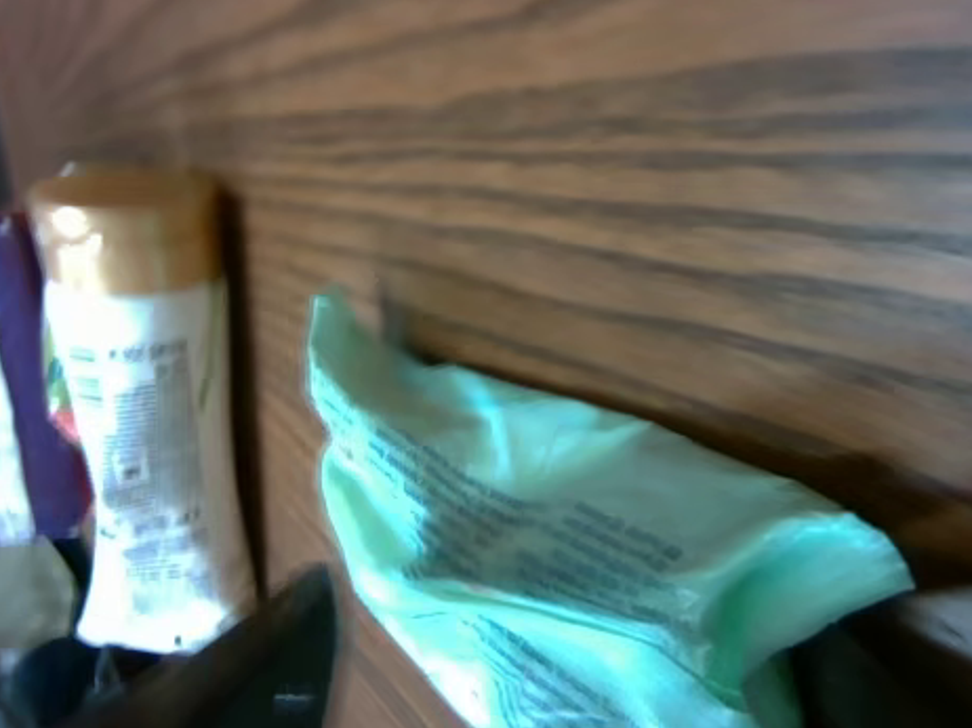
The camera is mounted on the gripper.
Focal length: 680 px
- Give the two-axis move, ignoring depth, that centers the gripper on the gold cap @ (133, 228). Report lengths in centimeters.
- 11 centimetres left and 2 centimetres up, roughly.
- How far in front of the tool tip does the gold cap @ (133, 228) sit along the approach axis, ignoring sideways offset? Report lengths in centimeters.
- Looks like 11 centimetres.
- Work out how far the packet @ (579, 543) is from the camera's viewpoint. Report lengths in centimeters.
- About 10 centimetres.
